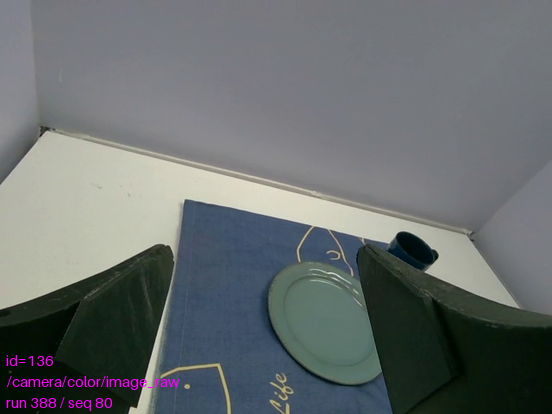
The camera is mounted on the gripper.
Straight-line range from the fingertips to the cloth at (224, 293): 39.0 centimetres.
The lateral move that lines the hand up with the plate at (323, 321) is 8.0 centimetres right.
